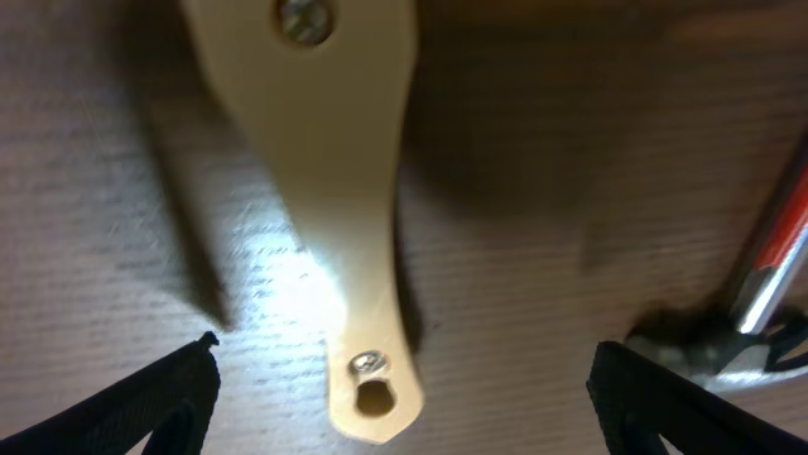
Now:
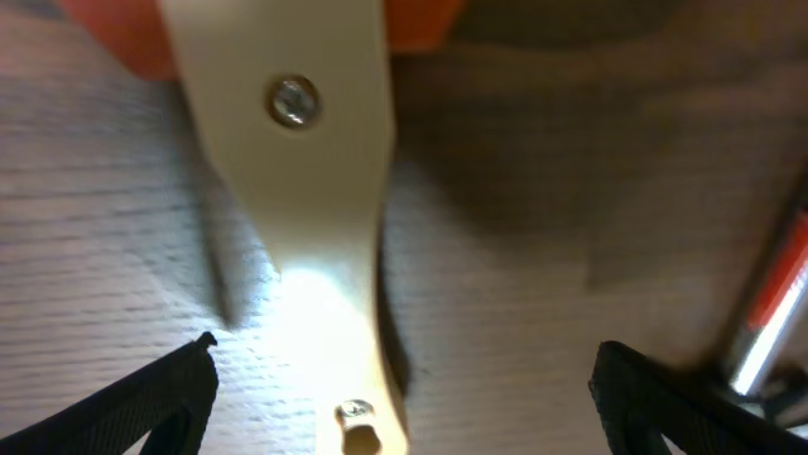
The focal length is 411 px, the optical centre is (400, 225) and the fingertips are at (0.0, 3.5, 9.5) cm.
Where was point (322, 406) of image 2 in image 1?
[335, 363]
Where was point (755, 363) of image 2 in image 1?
[762, 304]
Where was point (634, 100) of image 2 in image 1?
[658, 25]
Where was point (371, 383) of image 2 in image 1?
[386, 333]
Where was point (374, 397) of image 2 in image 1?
[389, 349]
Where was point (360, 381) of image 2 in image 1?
[374, 331]
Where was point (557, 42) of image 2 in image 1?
out of view
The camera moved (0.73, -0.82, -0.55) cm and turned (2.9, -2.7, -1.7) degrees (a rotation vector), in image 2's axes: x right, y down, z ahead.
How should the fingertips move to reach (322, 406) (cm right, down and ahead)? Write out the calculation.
Match in image 1: (335, 363)
Lens distortion: small
Corrected for the turn = (335, 363) rotated by (-2.9, 2.7, 1.7) degrees = (349, 384)
Shift in x = 349 - 322 = 27 px
Pixels from centre = 349 - 400 = -51 px
Depth = (focal length * move right - pixels from centre * move ahead) / shift = (411 * 0.73 - (-51) * (-0.55)) / 27 = (300.03 - 28.05) / 27 = 271.98 / 27 = 10.1 cm
Right of the camera = (x - centre x) * depth / focal length = (322 - 400) * 10.1 / 411 = -1.9 cm
Down from the camera = (y - centre y) * depth / focal length = (406 - 225) * 10.1 / 411 = 4.4 cm
From the fingertips = (right, down, depth) - fingertips = (-1.9, 4.4, 10.1) - (0.0, 3.5, 9.5) = (-1.9, 0.9, 0.6) cm
Between the fingers? maybe
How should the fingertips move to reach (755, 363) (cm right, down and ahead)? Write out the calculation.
Match in image 1: (762, 304)
Lens distortion: small
Corrected for the turn = (762, 304) rotated by (-2.9, 2.7, 1.7) degrees = (800, 342)
Shift in x = 800 - 755 = 45 px
Pixels from centre = 800 - 400 = 400 px
Depth = (focal length * move right - pixels from centre * move ahead) / shift = (411 * 0.73 - 400 * (-0.55)) / 45 = (300.03 - (-220)) / 45 = 520.03 / 45 = 11.6 cm
Right of the camera: about 10.2 cm
Down from the camera: about 3.9 cm
From the fingertips = (right, down, depth) - fingertips = (10.2, 3.9, 11.6) - (0.0, 3.5, 9.5) = (10.2, 0.4, 2.1) cm
Between the fingers? no
